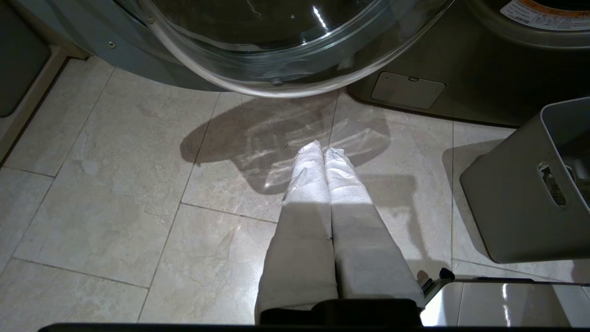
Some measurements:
Q1. I need to know which is nearer the camera, pixel (464, 18) or pixel (146, 302).
A1. Pixel (464, 18)

Q2. What's the distance to pixel (500, 152) from the camera position in centimeters?
A2. ~59.6 centimetres

Q3. Distance from camera to pixel (416, 187) minus distance to pixel (112, 312): what is it in centimeters?
A3. ~11.5 centimetres

